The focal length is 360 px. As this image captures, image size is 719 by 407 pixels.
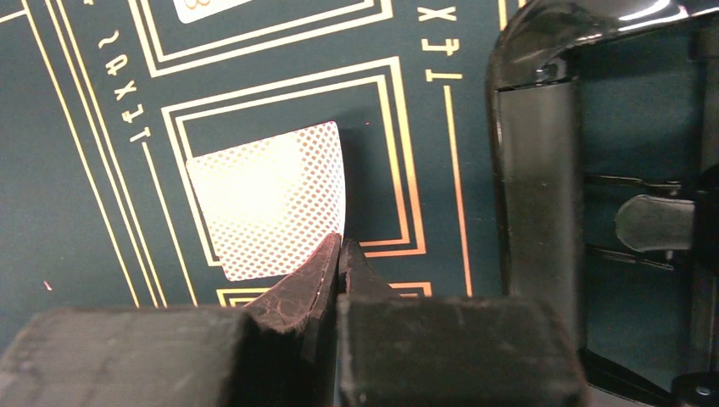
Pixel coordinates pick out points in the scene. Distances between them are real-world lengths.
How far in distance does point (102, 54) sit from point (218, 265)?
11.0 cm

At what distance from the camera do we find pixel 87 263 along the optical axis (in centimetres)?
20.3

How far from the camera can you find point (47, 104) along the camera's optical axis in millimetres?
178

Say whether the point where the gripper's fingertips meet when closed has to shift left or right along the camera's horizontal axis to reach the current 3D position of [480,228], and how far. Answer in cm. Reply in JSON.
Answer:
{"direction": "right", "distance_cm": 5.5}

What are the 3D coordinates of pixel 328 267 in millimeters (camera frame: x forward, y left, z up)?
(106, 8, -19)

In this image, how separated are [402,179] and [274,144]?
0.175 feet

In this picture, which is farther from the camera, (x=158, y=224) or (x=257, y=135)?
(x=158, y=224)

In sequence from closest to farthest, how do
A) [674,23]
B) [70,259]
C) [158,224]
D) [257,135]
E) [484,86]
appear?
[674,23], [484,86], [257,135], [158,224], [70,259]

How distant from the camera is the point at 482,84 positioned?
0.127 metres

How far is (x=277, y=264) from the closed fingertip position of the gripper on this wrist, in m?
0.037

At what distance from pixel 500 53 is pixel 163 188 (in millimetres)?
157

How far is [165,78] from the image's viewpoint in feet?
0.517

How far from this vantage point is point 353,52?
13.5cm

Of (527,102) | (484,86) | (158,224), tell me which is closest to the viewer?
(527,102)

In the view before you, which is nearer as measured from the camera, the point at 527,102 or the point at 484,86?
the point at 527,102

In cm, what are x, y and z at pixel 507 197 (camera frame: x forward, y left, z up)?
(11.8, -4.9, 0.1)

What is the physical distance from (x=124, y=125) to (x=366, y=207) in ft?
0.398

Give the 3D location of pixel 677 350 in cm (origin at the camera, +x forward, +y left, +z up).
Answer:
(13.3, -11.8, -5.5)

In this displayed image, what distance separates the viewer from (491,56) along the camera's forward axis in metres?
0.113

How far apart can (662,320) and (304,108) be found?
6.11 inches

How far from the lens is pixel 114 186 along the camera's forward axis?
182 millimetres

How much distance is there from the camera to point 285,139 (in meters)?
0.145

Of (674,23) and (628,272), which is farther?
(628,272)

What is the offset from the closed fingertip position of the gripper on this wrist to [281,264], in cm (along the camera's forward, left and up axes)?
(1.7, 2.8, -1.1)

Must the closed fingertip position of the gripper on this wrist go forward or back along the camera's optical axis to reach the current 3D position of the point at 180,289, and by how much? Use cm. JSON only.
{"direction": "forward", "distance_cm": 4.2}

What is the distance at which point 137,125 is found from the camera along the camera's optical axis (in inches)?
6.62

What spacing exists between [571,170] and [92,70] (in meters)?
0.201
